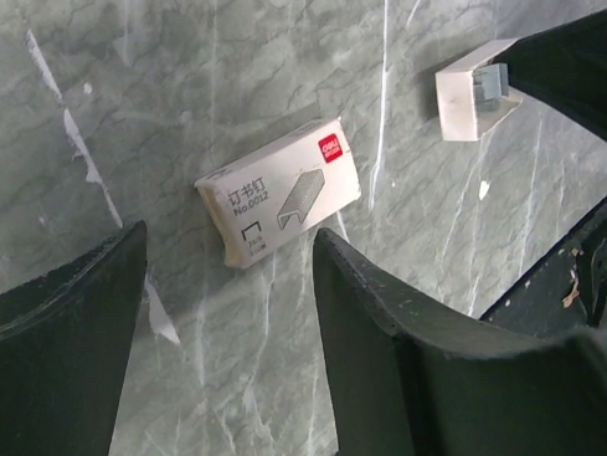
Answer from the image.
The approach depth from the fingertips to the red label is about 3.4 centimeters.
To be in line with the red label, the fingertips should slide 3.4 centimeters to the right.
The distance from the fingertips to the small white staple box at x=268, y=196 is 1.9 centimeters.
